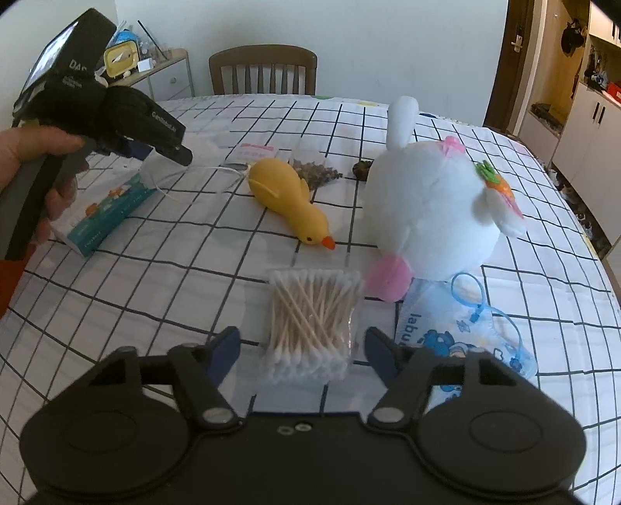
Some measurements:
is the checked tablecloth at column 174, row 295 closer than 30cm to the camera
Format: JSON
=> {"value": true}
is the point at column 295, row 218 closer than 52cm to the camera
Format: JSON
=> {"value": true}
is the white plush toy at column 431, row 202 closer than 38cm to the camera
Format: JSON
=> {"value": true}
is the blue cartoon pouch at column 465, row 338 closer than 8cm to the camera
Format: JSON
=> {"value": false}
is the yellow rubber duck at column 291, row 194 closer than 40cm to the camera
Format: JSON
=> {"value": true}
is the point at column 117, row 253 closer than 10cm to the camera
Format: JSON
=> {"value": false}
